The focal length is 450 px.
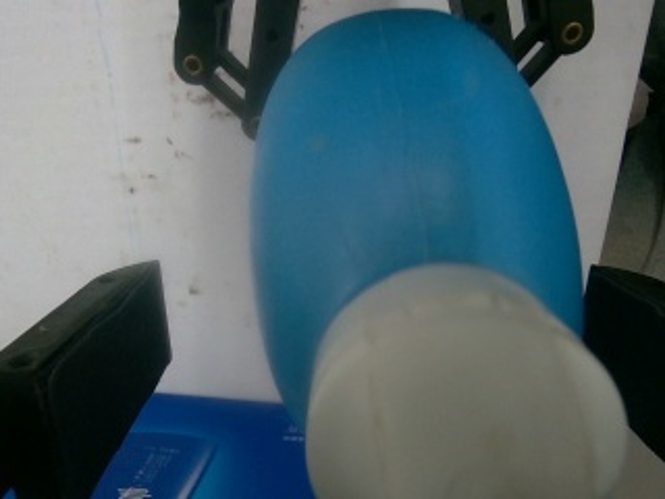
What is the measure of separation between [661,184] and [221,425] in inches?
16.22

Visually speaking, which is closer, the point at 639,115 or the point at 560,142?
the point at 560,142

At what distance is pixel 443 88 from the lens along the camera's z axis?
0.08 metres

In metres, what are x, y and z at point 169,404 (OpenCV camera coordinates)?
(-0.117, 0.111, 0.319)

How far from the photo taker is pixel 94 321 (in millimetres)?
72

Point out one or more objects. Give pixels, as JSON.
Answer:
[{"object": "pale cap", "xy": [466, 385]}]

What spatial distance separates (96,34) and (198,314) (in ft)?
0.60

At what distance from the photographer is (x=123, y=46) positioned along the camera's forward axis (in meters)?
0.26

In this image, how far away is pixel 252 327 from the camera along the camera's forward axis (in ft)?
1.01

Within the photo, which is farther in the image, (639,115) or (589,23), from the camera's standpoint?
(639,115)

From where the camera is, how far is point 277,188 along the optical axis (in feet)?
0.28

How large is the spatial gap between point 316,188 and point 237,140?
0.668 ft

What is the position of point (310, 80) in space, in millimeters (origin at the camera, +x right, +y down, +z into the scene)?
(-4, -34, 92)

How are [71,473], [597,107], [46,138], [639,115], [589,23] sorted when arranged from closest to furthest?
[71,473] < [589,23] < [597,107] < [46,138] < [639,115]

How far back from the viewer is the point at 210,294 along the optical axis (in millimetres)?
303

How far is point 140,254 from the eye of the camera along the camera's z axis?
0.977 ft

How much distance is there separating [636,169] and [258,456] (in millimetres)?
398

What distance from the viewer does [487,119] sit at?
8.2 cm
